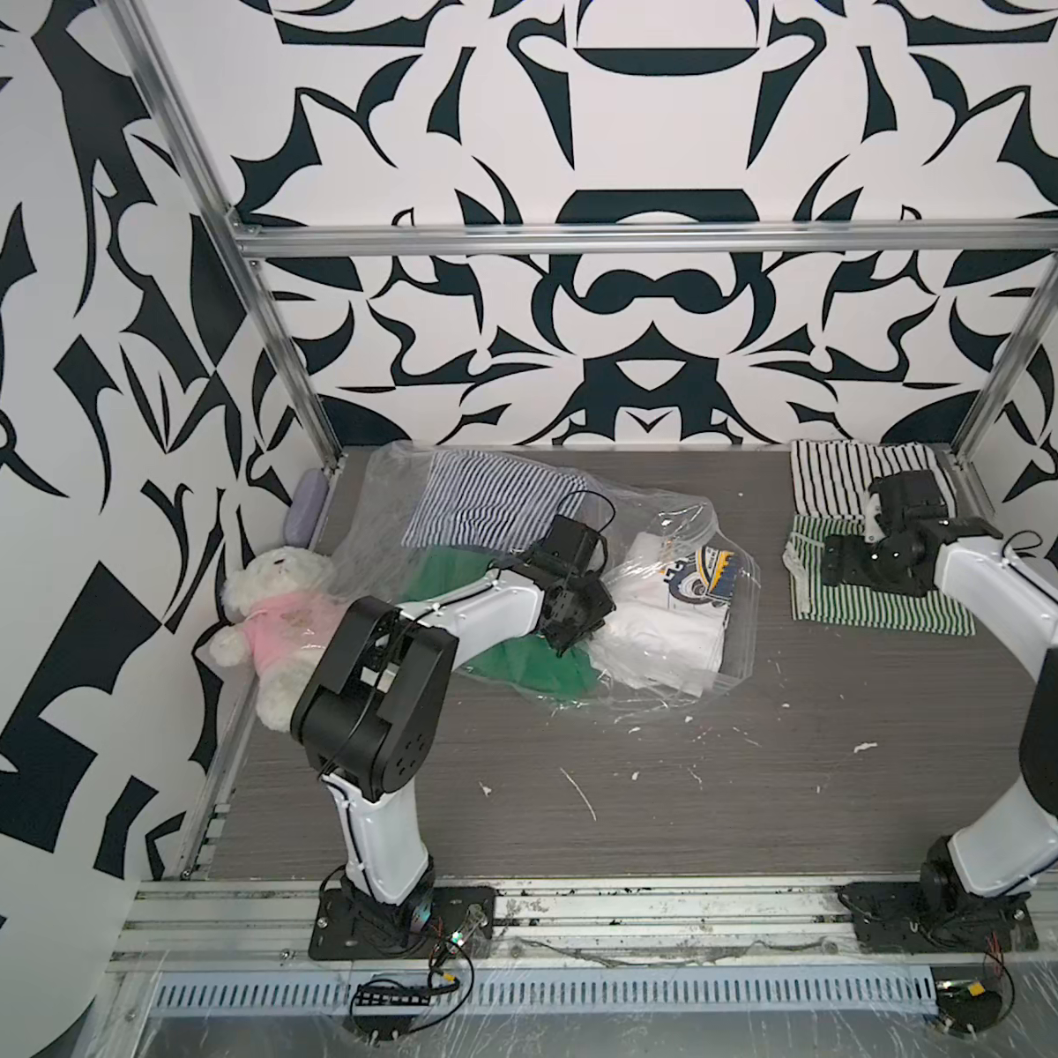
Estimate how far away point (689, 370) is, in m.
1.14
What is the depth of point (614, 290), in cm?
102.7
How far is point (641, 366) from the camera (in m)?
1.13
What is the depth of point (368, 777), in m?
0.49
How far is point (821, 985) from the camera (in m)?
0.72
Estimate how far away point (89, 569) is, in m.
0.71
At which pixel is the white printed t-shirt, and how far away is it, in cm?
(668, 622), 98.2 cm
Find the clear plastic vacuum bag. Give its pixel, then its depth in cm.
(685, 624), 97.7 cm
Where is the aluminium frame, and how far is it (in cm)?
(1024, 962), 72.8 cm
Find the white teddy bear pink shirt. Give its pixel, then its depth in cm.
(279, 605), 91.8 cm
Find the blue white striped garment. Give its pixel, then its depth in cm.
(465, 498), 105.7 cm
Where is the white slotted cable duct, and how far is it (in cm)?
(222, 993), 70.9 cm
